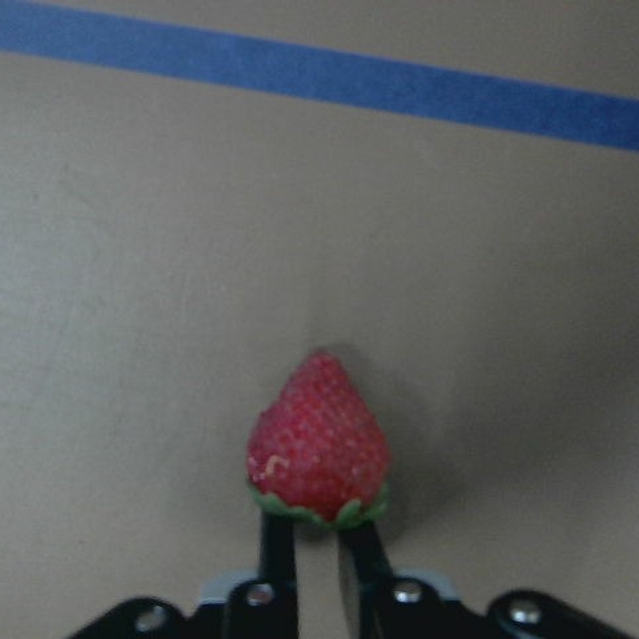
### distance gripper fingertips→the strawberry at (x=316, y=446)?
0.04 metres

